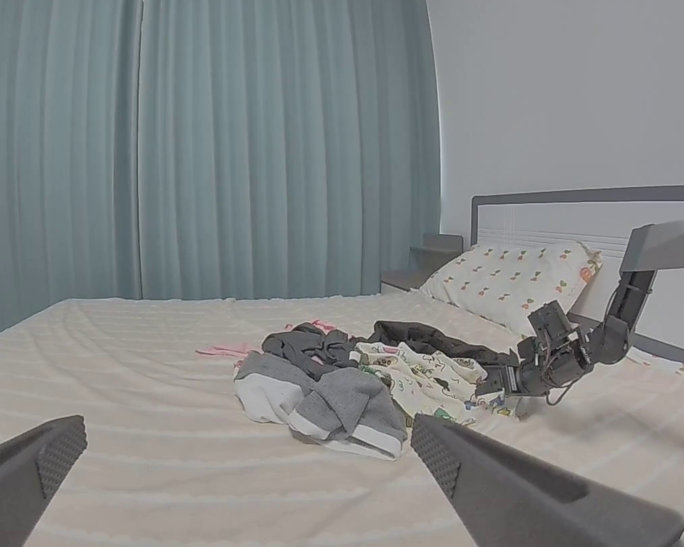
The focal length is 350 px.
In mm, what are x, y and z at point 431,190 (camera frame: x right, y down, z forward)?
(528, -473, 2030)

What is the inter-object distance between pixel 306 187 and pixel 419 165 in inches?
27.50

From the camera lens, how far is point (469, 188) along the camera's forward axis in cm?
179.7

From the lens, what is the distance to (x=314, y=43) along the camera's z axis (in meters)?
1.650

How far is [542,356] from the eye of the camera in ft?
1.787

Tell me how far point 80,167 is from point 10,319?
36.46 inches

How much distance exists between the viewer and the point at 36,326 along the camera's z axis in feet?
2.890

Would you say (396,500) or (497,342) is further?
(497,342)

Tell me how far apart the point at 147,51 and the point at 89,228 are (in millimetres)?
958

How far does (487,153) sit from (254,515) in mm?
1728

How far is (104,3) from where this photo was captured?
1.207 metres

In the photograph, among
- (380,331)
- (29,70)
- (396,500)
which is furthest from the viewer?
(29,70)

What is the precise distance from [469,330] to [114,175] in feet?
5.390

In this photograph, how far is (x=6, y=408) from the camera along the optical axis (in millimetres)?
440

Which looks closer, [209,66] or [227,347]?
[227,347]

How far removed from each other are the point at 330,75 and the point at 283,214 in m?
0.798

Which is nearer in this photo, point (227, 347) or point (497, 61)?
point (227, 347)

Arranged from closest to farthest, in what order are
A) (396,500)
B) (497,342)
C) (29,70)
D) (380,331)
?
(396,500)
(380,331)
(497,342)
(29,70)

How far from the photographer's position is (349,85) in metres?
1.753

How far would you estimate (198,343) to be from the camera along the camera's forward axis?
921 mm

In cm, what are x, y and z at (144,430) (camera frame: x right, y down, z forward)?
(-31.7, 27.4, 49.7)

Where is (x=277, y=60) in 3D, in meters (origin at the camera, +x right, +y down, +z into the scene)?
(-0.288, -1.103, 1.597)

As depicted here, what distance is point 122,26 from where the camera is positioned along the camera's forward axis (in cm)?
127.3
